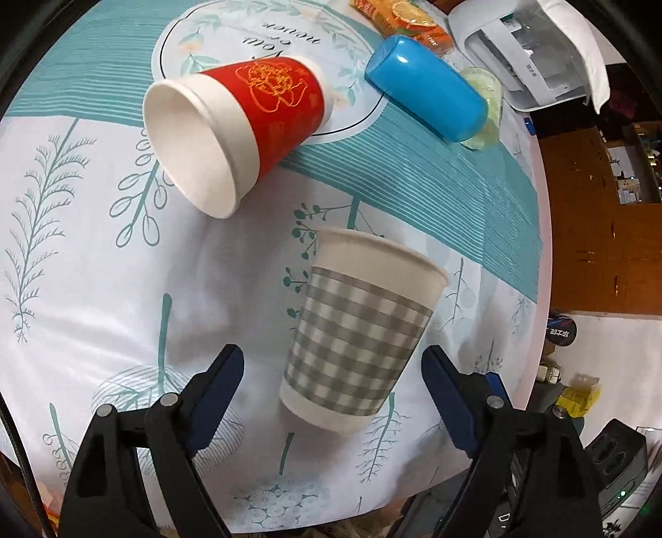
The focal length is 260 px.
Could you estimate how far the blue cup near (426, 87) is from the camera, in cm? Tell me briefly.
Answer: The depth of the blue cup near (426, 87) is 14.7 centimeters.
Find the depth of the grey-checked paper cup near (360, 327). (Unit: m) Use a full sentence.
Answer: The grey-checked paper cup near (360, 327) lies at roughly 0.096 meters from the camera.
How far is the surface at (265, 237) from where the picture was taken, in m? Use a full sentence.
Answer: The surface at (265, 237) has a depth from the camera of 0.138 meters.
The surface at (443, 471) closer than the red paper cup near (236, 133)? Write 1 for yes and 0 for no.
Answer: 0
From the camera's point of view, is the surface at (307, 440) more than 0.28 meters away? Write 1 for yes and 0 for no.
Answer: 0
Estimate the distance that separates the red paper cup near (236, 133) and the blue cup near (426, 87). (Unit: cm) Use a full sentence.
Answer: The straight-line distance between the red paper cup near (236, 133) and the blue cup near (426, 87) is 16.7 centimeters.
